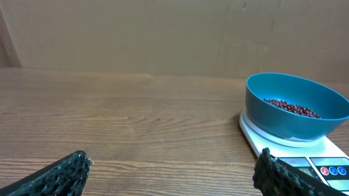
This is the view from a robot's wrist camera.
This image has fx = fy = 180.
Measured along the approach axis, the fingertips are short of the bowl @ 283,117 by 16.0 cm.
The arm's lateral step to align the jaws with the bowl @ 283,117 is 16.7 cm to the right.
